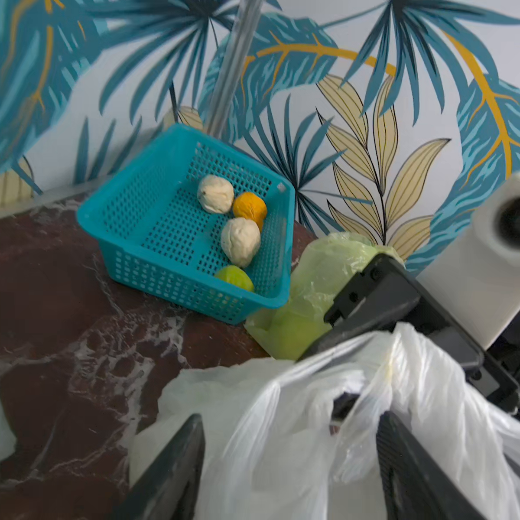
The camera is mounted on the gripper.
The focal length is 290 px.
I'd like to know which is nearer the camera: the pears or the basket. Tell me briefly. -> the basket
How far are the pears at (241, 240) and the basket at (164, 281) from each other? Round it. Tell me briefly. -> Close to 16 cm.
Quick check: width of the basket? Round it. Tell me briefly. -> I'd estimate 27 cm.
